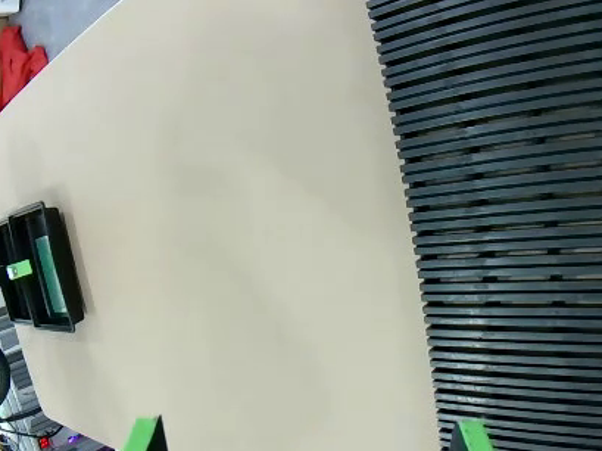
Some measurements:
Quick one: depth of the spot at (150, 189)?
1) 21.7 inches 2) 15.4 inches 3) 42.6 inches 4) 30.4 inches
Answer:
1) 21.7 inches
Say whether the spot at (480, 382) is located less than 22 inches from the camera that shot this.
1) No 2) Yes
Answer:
2) Yes
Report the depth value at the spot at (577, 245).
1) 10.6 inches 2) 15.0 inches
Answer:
1) 10.6 inches
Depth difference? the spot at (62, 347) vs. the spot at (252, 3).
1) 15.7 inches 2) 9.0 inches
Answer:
1) 15.7 inches
